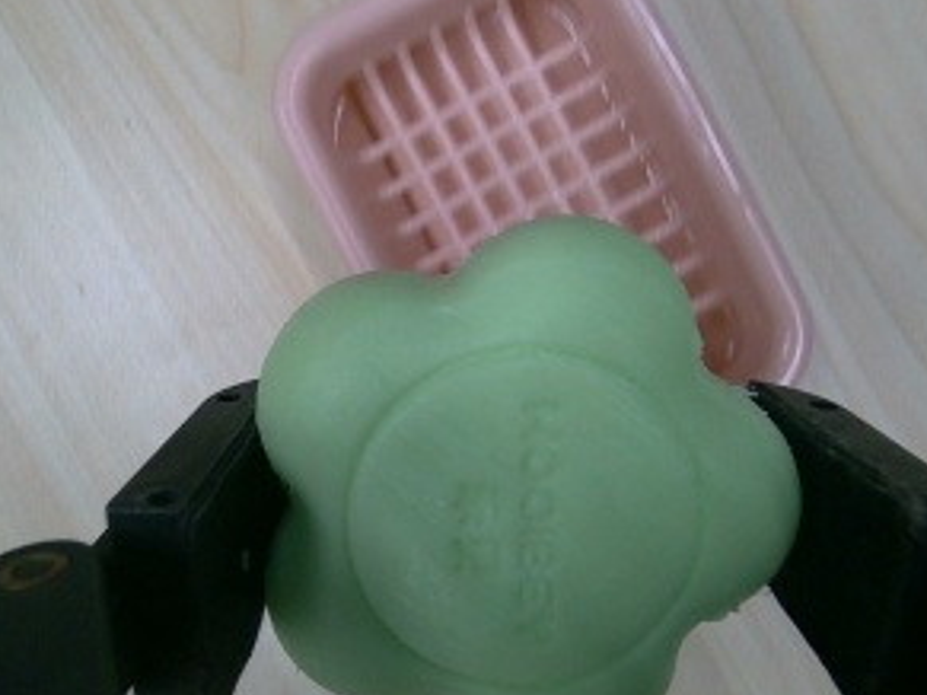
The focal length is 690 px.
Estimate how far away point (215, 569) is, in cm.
7.0
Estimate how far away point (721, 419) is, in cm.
7.5
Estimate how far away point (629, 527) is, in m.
0.068
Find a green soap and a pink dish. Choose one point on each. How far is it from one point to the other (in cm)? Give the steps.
Green soap: pixel (543, 482), depth ≈ 6.8 cm
Pink dish: pixel (488, 106), depth ≈ 17.0 cm
Difference in the image plane ≈ 7.6 cm
Depth difference = 17.0 − 6.8 = 10.2 cm
Straight-line distance = √(difference in the image plane² + depth difference²) = √(7.6² + 10.2²) = 12.7 cm
